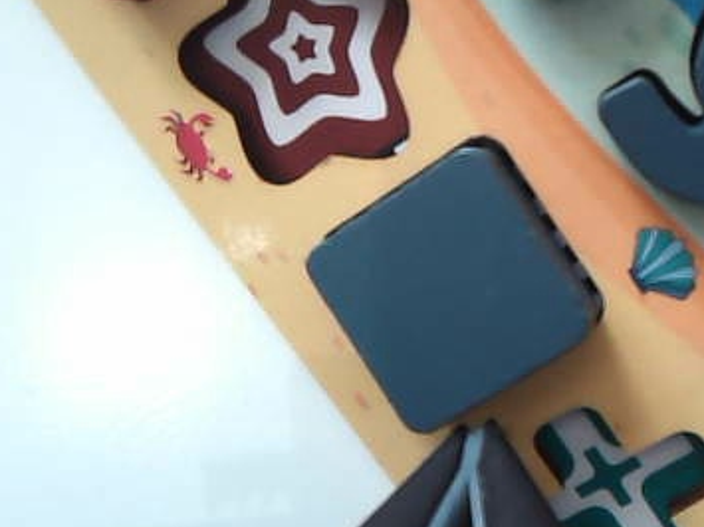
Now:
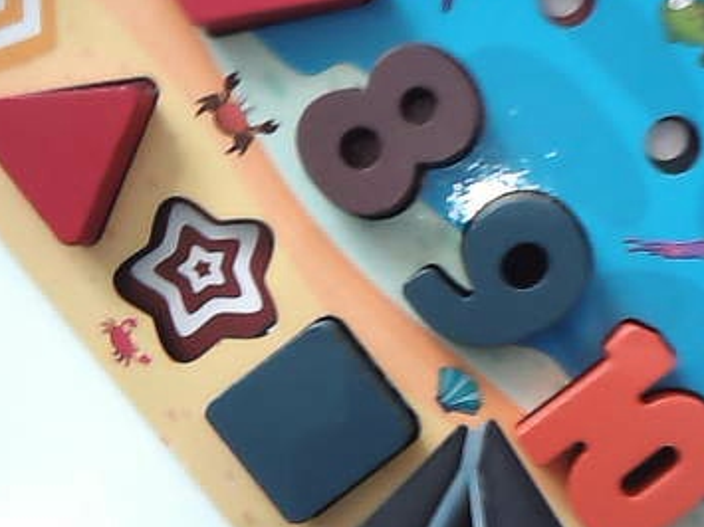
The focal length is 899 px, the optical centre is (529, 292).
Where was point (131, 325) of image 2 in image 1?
[205, 124]
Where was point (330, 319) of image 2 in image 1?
[485, 142]
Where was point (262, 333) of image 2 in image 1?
[388, 153]
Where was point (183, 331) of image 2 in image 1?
[276, 139]
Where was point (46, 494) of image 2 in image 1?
[93, 346]
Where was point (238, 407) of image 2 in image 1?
[352, 255]
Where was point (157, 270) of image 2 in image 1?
[240, 45]
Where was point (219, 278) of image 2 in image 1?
[327, 64]
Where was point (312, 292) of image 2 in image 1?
[461, 98]
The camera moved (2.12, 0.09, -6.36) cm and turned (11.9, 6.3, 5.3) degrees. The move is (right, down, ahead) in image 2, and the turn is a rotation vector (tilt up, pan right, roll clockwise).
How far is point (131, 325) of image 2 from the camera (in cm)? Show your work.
Same point in image 1: (205, 124)
Lens distortion: small
Without the rotation = (205, 124) rotated by (-11.9, -6.3, -5.3) degrees = (87, 345)
Parallax in x = 87 − 131 = -44 px
Pixels from centre = 87 − 529 = -442 px
Depth = (focal length × move right − pixels from centre × move ahead) / parallax = (899 × 2.12 − (-442) × (-6.36)) / (-44) = (1905.88 − 2811.12) / (-44) = -905.24 / (-44) = 20.6 cm
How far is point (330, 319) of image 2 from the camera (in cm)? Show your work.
Same point in image 1: (485, 142)
Lens distortion: small
Without the rotation = (485, 142) rotated by (-11.9, -6.3, -5.3) degrees = (381, 339)
Parallax in x = 381 − 330 = 51 px
Pixels from centre = 381 − 529 = -148 px
Depth = (focal length × move right − pixels from centre × move ahead) / parallax = (899 × 2.12 − (-148) × (-6.36)) / 51 = (1905.88 − 941.28) / 51 = 964.6 / 51 = 18.9 cm
